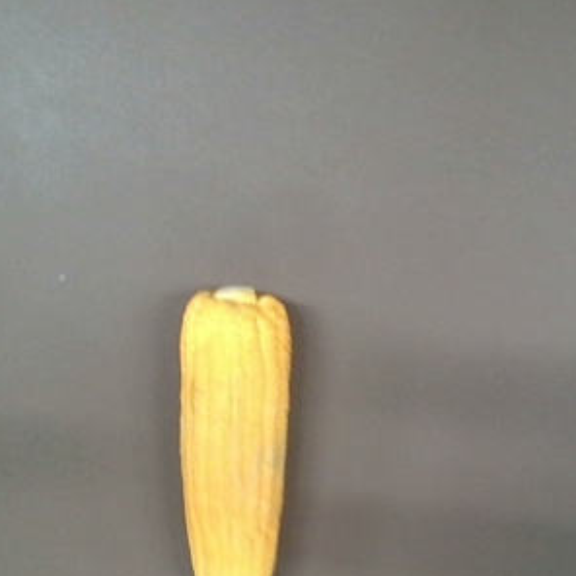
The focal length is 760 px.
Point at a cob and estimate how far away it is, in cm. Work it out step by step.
Pixel: (236, 446)
Edge pixels: (180, 447), (287, 447)
Apparent size = 287 - 180 = 107 px
Real size ≈ 5.0 cm
Distance = focal length · real size / apparent size = 760 · 5.0 / 107 = 35.5 cm
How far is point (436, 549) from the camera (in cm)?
40.0
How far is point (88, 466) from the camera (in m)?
0.39
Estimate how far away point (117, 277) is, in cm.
37.1
